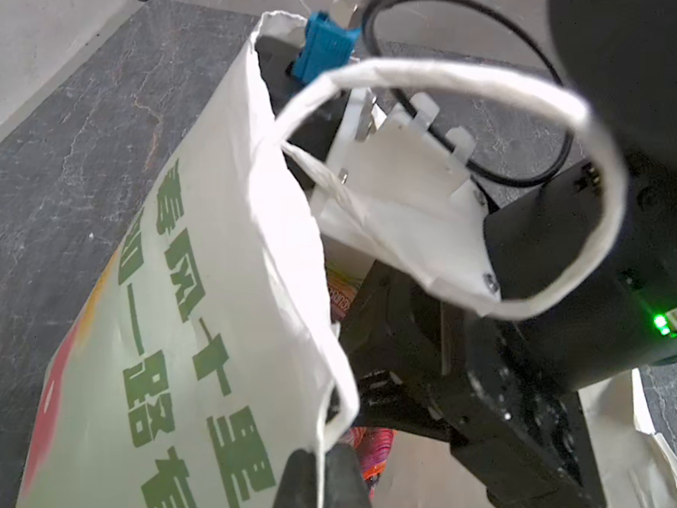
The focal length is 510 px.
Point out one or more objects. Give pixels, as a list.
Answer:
- paper bag (162, 392)

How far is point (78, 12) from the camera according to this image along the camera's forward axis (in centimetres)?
61.7

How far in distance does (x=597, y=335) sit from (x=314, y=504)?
106mm

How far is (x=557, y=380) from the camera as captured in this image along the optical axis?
16.8 cm

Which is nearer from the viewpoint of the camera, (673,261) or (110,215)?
(673,261)

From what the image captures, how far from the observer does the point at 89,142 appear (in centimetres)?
51.8

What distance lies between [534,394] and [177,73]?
0.552 m

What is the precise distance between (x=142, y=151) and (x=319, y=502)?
49.5cm

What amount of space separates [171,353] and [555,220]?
111 mm

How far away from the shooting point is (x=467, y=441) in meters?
0.155

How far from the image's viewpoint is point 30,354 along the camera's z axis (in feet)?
1.285

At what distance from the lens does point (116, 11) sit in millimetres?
677

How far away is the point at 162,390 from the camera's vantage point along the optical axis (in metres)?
0.131

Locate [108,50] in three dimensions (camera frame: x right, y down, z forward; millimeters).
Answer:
(-290, -240, 611)

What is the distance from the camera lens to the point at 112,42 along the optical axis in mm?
619

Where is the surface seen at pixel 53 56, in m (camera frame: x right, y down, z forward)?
(-0.353, -0.229, 0.600)
